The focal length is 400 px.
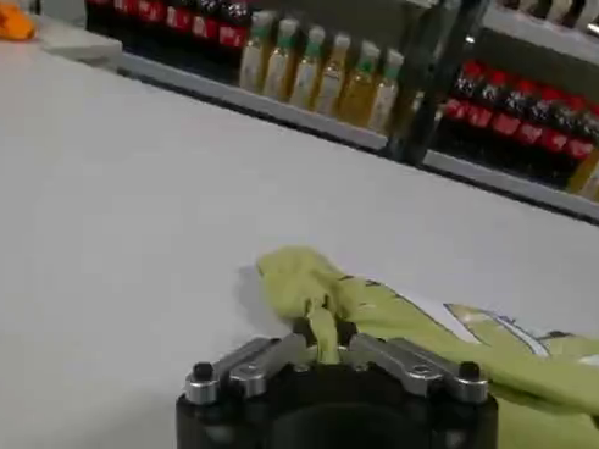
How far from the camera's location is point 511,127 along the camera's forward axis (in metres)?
1.08

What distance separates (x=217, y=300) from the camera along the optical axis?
232mm

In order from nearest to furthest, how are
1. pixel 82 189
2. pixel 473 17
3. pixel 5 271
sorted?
pixel 5 271, pixel 82 189, pixel 473 17

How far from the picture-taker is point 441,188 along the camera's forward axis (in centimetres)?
56.4

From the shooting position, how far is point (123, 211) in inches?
11.15

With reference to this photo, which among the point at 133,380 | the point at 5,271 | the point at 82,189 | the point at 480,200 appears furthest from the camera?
the point at 480,200

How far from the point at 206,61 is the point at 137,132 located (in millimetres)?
753

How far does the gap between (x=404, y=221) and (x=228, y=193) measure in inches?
7.28

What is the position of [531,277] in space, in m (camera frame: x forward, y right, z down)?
(0.393, 0.228, 0.052)

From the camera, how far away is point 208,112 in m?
0.56

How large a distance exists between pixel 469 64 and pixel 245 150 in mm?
831

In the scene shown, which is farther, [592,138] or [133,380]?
[592,138]

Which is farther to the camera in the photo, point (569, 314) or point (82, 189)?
point (569, 314)

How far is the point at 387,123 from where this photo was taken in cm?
109.1

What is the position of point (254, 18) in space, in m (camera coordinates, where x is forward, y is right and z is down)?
(1.029, -0.115, -0.524)

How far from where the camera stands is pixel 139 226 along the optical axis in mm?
274

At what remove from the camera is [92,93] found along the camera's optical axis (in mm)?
486

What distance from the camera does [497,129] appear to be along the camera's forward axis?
108.4 cm

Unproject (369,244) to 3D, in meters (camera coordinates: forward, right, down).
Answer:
(0.351, 0.060, 0.018)

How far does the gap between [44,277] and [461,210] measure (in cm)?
45.5

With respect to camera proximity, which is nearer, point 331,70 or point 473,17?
point 473,17

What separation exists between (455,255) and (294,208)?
0.530ft

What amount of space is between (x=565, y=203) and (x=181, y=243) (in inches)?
46.86
